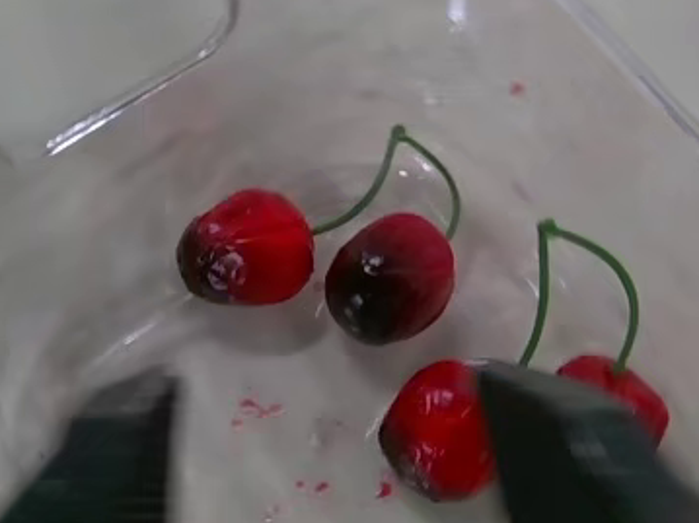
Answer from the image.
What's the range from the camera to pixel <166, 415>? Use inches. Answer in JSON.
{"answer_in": 3.8}
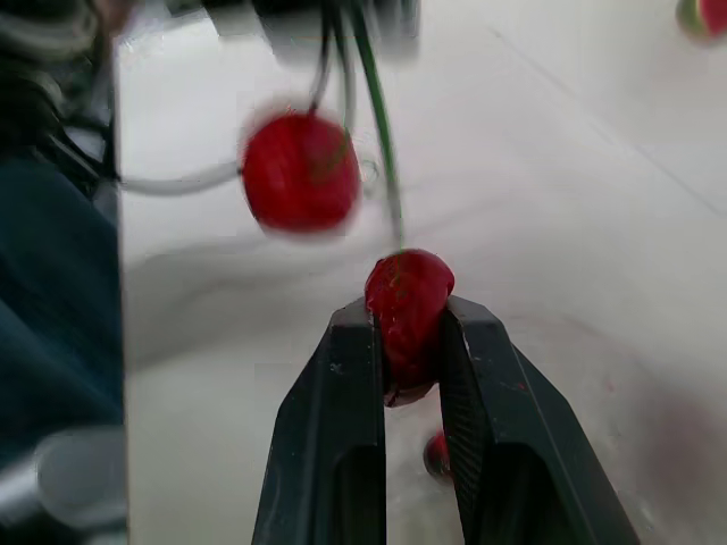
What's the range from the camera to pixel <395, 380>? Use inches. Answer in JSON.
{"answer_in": 3.2}
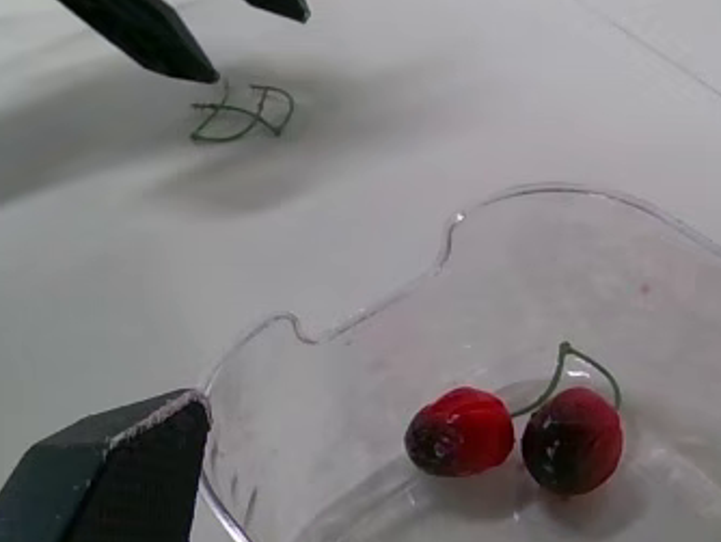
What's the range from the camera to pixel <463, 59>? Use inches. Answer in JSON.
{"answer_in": 17.5}
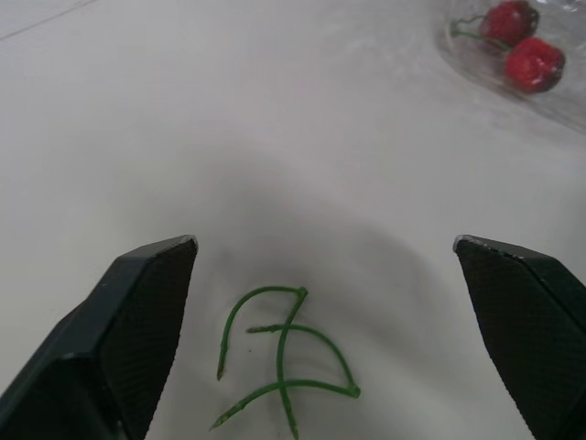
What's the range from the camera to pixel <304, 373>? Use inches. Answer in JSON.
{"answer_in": 4.7}
